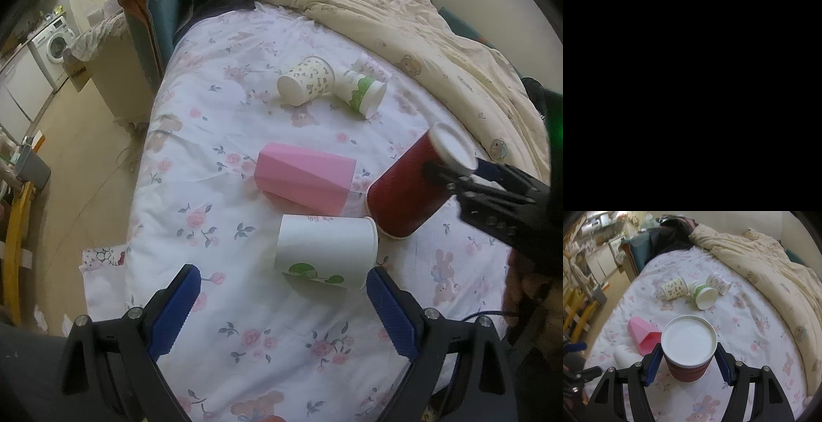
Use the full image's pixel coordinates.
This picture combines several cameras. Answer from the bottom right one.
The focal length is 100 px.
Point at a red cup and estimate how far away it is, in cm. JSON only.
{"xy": [688, 357], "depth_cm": 8.8}
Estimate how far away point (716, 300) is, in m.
0.299
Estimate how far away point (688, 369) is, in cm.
9.1
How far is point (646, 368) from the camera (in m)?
0.071
